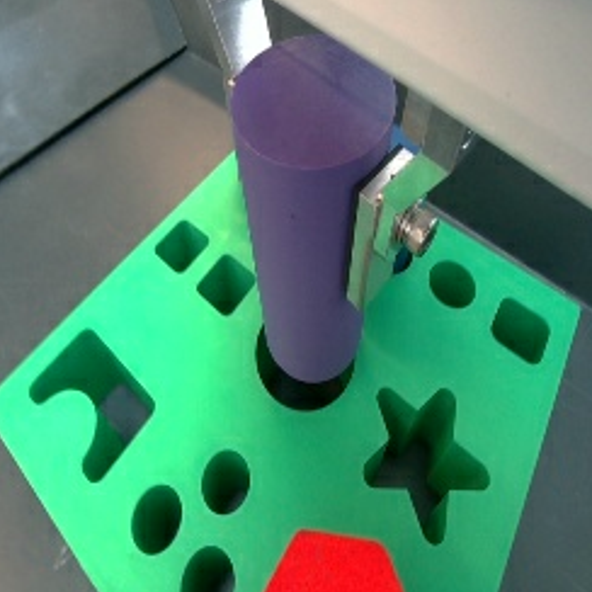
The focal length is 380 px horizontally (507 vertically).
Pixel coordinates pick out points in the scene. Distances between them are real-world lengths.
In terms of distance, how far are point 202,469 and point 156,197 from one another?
21.6 cm

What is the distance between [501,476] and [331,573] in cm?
10.5

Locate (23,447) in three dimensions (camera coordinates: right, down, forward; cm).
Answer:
(-13.1, 5.5, 17.9)

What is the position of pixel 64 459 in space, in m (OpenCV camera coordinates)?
(-0.109, 0.058, 0.176)

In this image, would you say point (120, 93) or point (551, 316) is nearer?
point (551, 316)

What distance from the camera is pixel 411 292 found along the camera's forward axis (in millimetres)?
216

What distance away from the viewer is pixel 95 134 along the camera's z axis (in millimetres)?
373

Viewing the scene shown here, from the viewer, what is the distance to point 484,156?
0.274 metres

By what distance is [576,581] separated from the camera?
19.3 centimetres

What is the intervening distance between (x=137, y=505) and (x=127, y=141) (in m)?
0.287

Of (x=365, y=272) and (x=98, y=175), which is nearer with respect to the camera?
(x=365, y=272)

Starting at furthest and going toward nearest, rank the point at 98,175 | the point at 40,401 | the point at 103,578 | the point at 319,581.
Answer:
1. the point at 98,175
2. the point at 40,401
3. the point at 103,578
4. the point at 319,581

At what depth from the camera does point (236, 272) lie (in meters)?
0.236

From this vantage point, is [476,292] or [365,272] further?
[476,292]

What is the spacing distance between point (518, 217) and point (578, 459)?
128mm

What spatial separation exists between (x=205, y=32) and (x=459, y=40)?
40.6 cm

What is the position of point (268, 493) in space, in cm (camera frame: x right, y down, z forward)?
(-1.2, 6.6, 16.7)

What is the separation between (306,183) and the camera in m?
0.103

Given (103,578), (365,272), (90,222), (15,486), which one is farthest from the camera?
(90,222)

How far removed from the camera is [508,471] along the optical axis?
0.556 feet

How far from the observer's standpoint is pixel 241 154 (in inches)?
4.56

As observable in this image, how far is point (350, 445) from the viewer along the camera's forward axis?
6.94 inches

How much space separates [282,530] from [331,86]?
5.19 inches
